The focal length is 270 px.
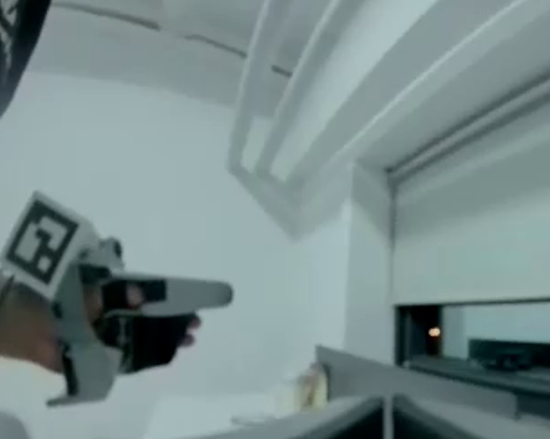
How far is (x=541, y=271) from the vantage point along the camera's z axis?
1.371 ft

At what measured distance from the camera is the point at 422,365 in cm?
80.4

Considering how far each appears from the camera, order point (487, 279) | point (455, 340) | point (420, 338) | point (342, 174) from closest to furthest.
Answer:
1. point (487, 279)
2. point (455, 340)
3. point (420, 338)
4. point (342, 174)

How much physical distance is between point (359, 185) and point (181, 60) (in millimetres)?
1795

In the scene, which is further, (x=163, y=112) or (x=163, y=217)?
(x=163, y=112)

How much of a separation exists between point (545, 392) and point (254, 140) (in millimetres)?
2103

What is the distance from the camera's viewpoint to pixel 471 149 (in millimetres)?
740

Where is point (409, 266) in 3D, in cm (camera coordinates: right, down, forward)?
(50.3, 17.3, 93.8)

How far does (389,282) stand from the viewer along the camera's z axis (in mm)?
1032

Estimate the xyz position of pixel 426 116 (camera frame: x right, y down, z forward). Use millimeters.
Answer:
(472, -368, 806)

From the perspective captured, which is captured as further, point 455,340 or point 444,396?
point 455,340

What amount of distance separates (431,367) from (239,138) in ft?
4.802

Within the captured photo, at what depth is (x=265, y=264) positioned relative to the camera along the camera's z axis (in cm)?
176.0

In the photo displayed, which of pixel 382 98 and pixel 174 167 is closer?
pixel 382 98

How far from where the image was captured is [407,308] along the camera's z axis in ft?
3.136

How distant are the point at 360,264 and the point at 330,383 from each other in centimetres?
47.2

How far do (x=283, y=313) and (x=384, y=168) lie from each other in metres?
1.061

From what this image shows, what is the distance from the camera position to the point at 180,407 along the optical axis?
2.991ft

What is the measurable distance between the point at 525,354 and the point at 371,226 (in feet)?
2.502

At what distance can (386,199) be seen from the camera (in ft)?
3.765

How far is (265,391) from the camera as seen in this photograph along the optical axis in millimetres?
1505

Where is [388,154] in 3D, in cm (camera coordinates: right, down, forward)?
(44.7, -28.4, 106.7)

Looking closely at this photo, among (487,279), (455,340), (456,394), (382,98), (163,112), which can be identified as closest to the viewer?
(456,394)
